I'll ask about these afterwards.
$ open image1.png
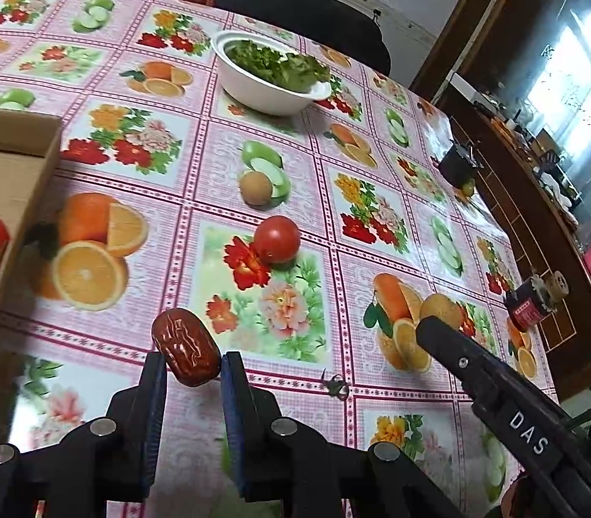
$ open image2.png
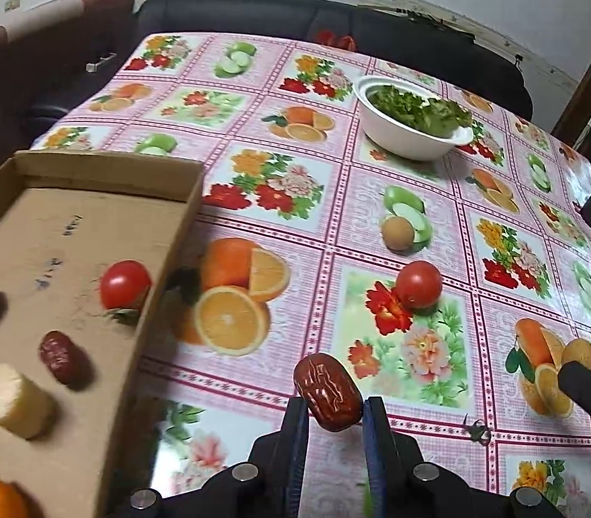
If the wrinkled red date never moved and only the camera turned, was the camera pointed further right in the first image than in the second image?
yes

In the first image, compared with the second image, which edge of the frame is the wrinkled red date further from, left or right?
right

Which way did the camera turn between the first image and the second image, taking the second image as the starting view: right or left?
right

